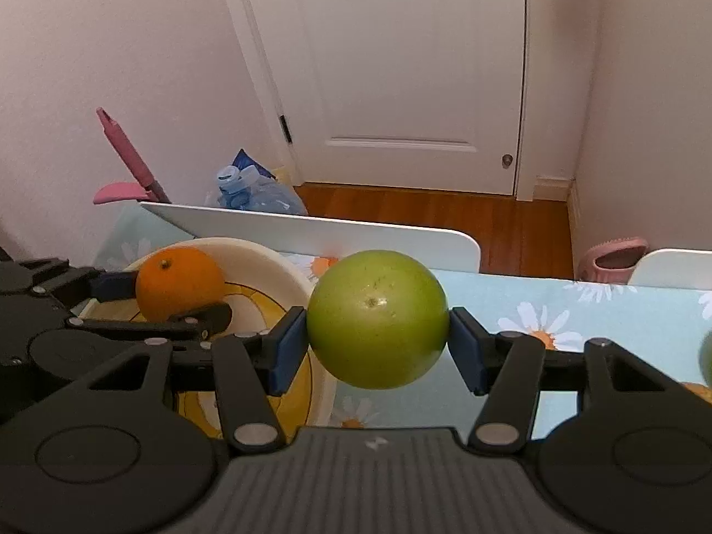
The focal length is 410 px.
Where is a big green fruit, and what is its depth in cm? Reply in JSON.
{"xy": [376, 310], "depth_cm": 11.6}
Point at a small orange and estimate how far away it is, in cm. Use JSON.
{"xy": [177, 280], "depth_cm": 21.7}
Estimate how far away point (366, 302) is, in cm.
11.7
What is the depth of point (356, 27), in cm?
101.7
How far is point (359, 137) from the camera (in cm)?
130.2
